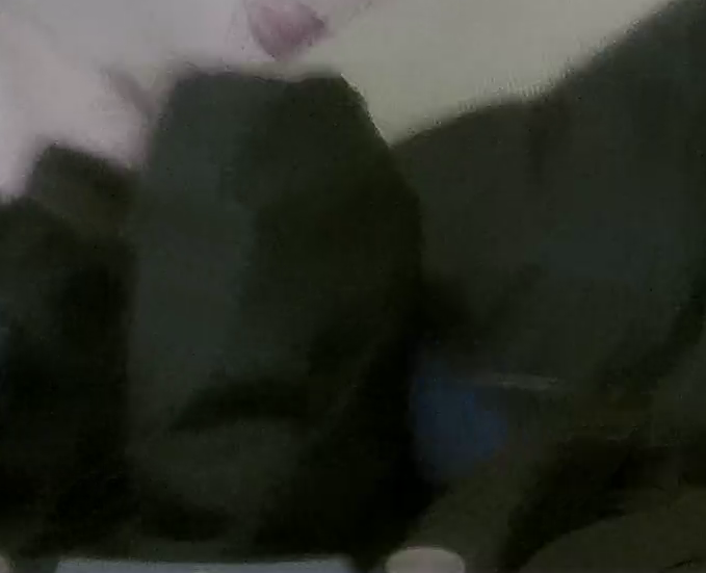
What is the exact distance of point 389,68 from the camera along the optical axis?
45.9 centimetres

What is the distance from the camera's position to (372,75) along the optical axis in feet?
1.526

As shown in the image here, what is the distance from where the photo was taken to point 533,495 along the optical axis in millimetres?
77

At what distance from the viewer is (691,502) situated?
0.069 metres

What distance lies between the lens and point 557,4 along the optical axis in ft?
1.223

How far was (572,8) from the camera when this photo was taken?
14.28 inches

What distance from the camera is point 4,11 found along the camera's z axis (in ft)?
1.918
